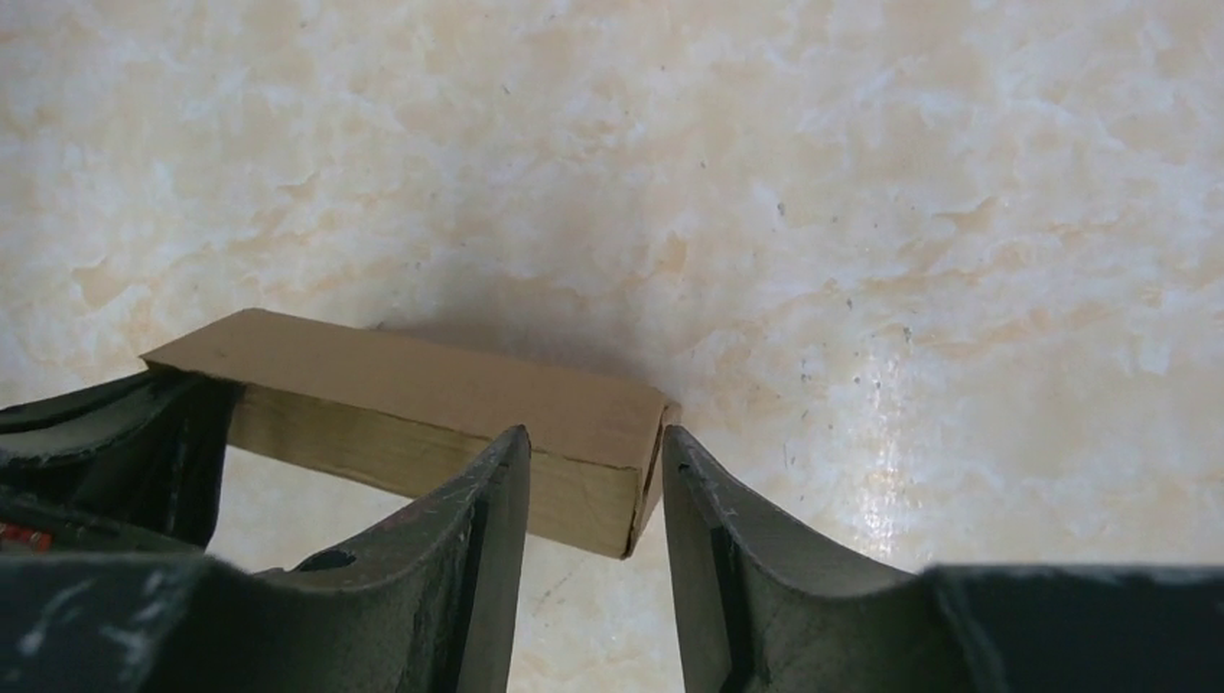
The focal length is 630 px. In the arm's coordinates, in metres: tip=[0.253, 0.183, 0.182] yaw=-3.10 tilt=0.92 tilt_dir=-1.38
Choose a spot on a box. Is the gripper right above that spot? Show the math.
Box: pixel (376, 407)
Spot straight below the gripper: (637, 417)
Gap right in the image ≈ -0.085 m
Gap up in the image ≈ 0.004 m
Image right, in the arm's axes = (cos(yaw), sin(yaw)) = (cos(-3.10), sin(-3.10)) = (-0.999, -0.042)
Image up, in the arm's axes = (-sin(yaw), cos(yaw)) = (0.042, -0.999)
Move = gap right × image right + gap up × image up = -0.085 × (-0.999, -0.042) + 0.004 × (0.042, -0.999) = (0.085, 0.000) m
Target = tip + move = (0.253, 0.183) + (0.085, 0.000) = (0.338, 0.183) m
Length of the move = √(0.085² + 0.000²) = 0.085 m
Lined up (within 0.02 m)? 0.085 ≥ 0.02, so no
